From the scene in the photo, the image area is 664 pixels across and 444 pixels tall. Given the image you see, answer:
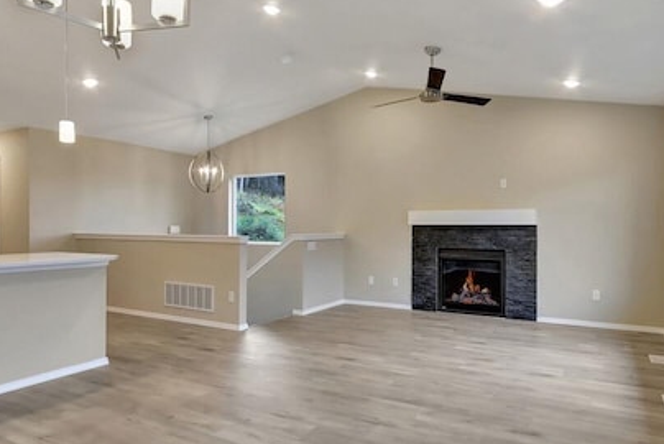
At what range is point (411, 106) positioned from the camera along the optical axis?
7.04 m

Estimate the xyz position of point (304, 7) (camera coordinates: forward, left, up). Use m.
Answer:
(3.98, 0.22, 1.68)

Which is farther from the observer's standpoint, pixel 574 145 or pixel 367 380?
pixel 574 145

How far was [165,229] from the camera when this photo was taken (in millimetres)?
8505

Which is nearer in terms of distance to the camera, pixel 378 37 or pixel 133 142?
pixel 378 37

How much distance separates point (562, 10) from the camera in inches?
135

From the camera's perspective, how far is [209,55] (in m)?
5.07

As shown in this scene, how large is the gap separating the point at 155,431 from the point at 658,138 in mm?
5766

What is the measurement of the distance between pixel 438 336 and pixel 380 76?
313 centimetres

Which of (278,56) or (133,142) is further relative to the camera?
(133,142)

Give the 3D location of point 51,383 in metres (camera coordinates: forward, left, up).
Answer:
(3.58, 2.08, -1.20)

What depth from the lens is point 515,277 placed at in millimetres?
6377

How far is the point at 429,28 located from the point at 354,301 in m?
4.35

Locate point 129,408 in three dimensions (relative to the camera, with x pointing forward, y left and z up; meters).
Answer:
(3.13, 1.30, -1.20)

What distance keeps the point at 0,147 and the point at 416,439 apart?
22.4 ft

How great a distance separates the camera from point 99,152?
24.2 feet

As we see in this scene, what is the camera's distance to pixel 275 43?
490cm

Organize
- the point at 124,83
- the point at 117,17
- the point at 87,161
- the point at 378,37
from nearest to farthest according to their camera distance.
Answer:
the point at 117,17 → the point at 378,37 → the point at 124,83 → the point at 87,161

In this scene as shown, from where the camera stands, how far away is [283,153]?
8.11m

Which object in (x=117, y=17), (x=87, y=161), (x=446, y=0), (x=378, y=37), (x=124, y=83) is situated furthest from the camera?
(x=87, y=161)

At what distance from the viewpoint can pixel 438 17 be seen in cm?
389

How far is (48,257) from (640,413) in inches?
170

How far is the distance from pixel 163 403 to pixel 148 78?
12.2 feet
